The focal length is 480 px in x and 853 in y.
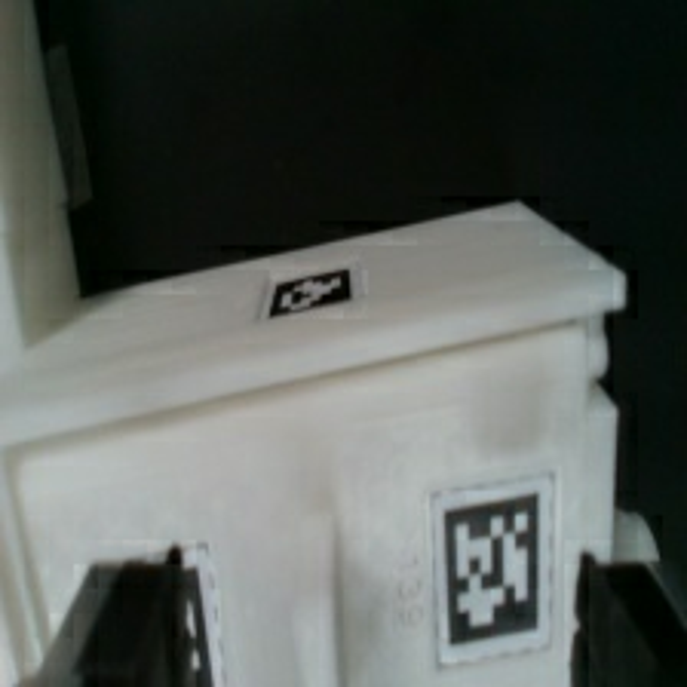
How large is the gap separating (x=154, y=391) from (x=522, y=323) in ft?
0.24

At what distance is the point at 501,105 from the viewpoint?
5.57 inches

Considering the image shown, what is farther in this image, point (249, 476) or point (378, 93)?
point (378, 93)

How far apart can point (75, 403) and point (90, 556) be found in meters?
0.02

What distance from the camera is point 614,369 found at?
0.516ft

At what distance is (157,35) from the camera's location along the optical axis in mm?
134

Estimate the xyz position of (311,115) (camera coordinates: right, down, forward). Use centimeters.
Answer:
(-1.1, -3.6, 13.9)

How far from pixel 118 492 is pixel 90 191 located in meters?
0.06

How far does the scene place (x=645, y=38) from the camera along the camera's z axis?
14.0 cm

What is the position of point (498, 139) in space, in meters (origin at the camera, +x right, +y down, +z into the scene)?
(0.044, -0.033, 0.143)

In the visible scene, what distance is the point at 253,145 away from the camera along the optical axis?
140 millimetres

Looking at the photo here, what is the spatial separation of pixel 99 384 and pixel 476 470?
77 mm

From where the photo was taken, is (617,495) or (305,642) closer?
(305,642)

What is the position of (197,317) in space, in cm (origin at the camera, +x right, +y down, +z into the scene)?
(-3.6, -0.3, 11.5)

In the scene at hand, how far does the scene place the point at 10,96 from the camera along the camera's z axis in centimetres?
11.5

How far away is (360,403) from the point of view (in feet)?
0.32

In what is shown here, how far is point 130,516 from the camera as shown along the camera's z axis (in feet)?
0.33

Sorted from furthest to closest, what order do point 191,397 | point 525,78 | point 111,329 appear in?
point 525,78 → point 111,329 → point 191,397

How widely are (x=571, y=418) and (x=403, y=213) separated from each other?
6.2 centimetres

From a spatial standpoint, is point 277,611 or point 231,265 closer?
point 277,611

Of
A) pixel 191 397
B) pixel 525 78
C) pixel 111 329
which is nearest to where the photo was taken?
pixel 191 397

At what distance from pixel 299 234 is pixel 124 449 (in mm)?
64

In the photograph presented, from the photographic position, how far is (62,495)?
0.10 m
